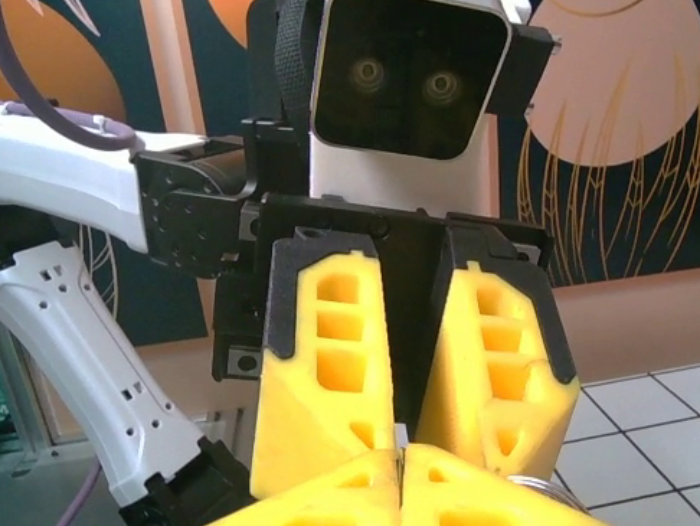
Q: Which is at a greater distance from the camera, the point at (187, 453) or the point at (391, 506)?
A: the point at (187, 453)
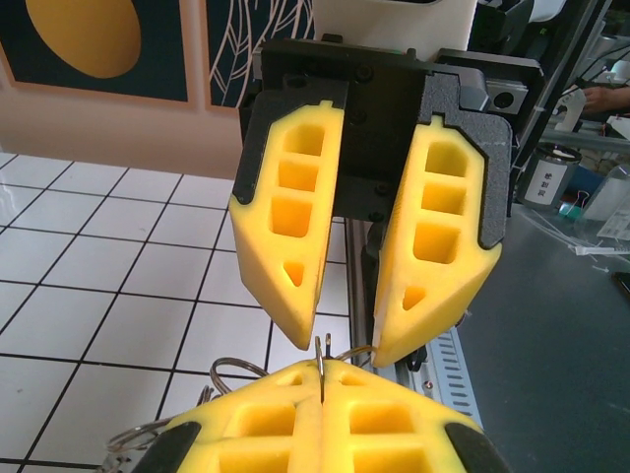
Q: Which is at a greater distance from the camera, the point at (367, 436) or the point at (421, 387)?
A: the point at (421, 387)
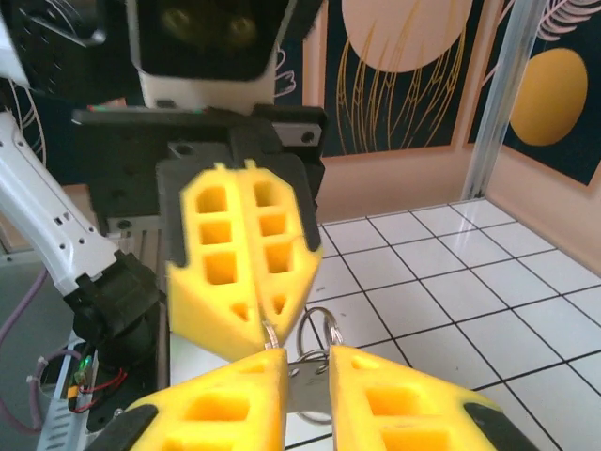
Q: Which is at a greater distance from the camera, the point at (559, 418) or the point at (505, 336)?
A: the point at (505, 336)
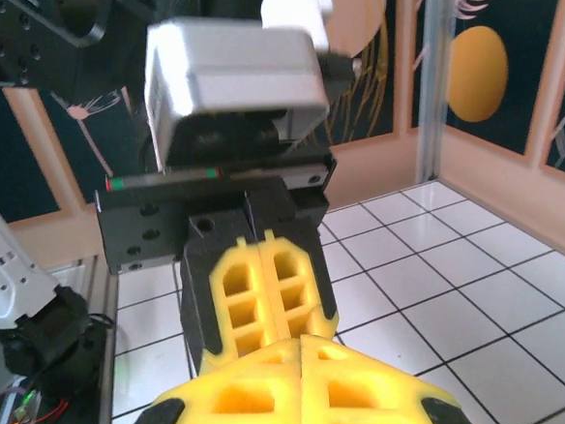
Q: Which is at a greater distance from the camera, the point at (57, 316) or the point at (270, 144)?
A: the point at (57, 316)
